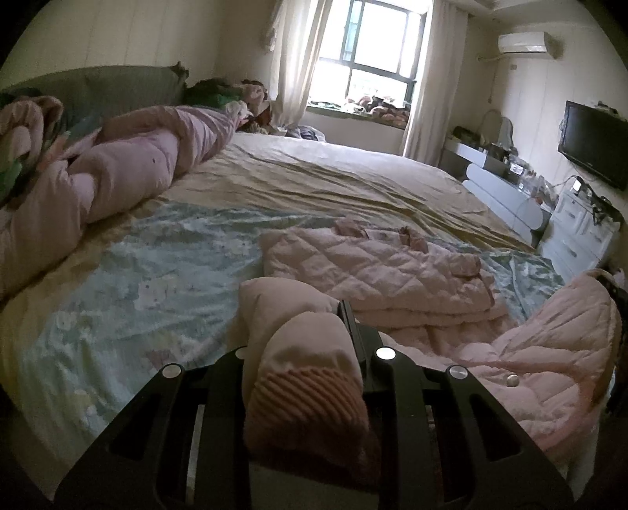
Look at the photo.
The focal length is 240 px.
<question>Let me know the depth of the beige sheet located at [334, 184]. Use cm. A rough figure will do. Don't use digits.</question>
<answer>eighty-nine centimetres</answer>
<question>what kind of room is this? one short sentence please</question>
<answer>It's a lived-in bedroom with a big bed, a bright window and some white drawers.</answer>
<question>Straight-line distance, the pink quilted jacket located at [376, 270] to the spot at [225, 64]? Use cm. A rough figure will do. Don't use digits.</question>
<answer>two hundred ninety-six centimetres</answer>
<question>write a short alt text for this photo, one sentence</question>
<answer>A gripper reaches over a bed where a pink quilted garment is spread out.</answer>
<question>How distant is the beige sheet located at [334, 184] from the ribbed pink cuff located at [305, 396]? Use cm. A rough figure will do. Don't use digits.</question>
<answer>eighty-nine centimetres</answer>
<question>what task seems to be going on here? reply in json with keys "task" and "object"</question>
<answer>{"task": "handling or folding clothing", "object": "pink quilted jacket"}</answer>
